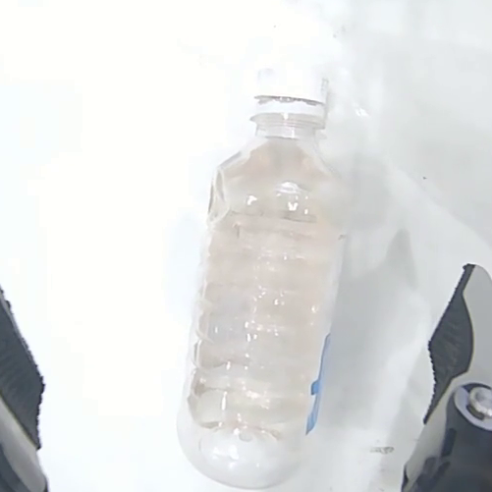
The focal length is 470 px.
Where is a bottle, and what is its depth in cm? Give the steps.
Pixel: (276, 200)
Endpoints: (240, 486), (297, 69)
Apparent size = √((297 - 240)² + (486 - 69)²) = 421 px
Real size ≈ 17.6 cm
Distance = focal length · real size / apparent size = 470 · 17.6 / 421 = 19.6 cm
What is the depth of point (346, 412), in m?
0.262
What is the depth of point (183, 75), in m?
0.229
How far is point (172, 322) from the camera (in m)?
0.259
